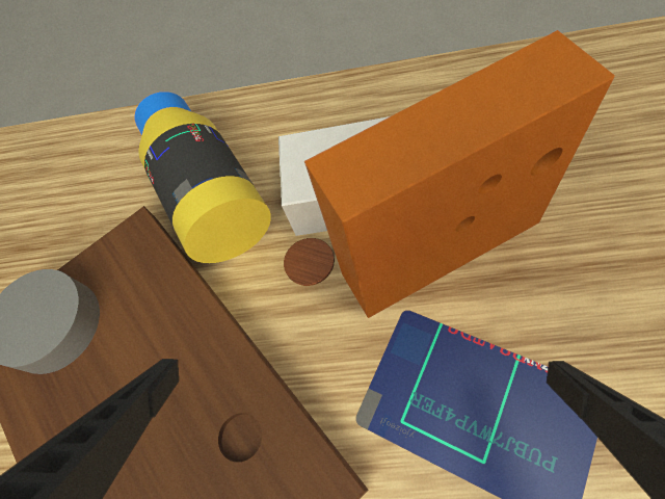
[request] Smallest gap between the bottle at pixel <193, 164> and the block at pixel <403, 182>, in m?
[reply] 0.04
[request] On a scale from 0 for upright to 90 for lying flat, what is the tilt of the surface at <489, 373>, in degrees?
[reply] 90
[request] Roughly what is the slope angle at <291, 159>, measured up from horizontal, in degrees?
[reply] 0
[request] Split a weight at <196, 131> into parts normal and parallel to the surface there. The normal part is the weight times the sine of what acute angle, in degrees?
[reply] 56
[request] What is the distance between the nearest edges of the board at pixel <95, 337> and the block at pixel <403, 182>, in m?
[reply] 0.05
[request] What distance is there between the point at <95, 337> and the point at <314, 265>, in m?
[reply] 0.11
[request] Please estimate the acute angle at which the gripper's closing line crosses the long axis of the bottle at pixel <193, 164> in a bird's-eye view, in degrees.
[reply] 59
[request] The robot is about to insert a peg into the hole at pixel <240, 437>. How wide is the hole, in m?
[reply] 0.02
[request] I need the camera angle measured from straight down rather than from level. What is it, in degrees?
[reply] 28
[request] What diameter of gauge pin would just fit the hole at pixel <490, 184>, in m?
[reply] 0.01
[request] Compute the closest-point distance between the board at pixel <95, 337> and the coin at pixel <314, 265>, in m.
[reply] 0.03
